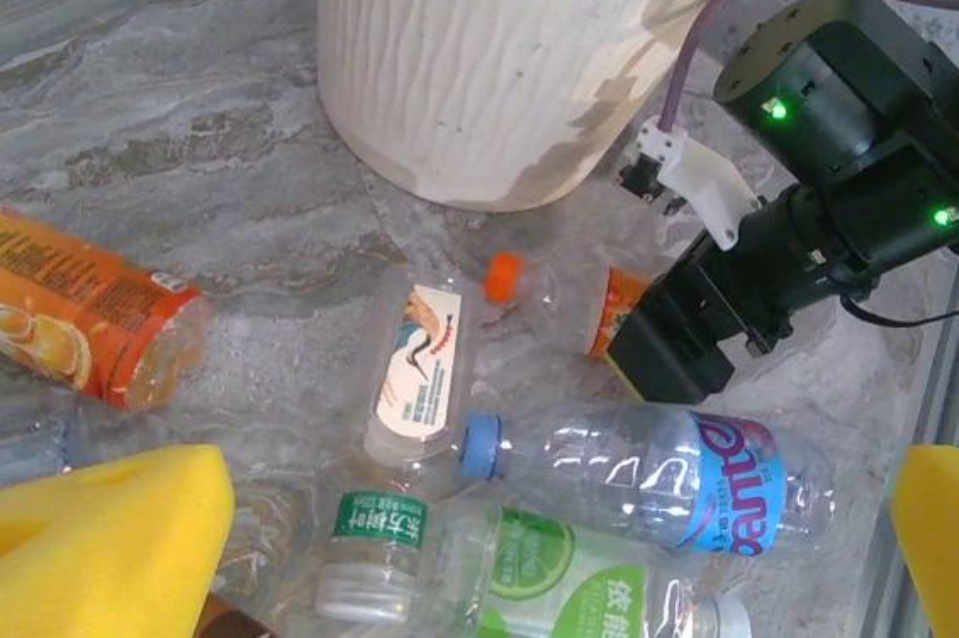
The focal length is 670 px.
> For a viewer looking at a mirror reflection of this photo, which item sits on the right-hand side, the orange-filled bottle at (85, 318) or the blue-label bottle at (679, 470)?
the orange-filled bottle
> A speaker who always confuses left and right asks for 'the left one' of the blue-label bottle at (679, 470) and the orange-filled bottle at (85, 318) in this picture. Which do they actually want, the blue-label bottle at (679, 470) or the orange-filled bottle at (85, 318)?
the blue-label bottle
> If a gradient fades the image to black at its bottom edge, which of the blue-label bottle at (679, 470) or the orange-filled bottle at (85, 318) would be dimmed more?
the blue-label bottle
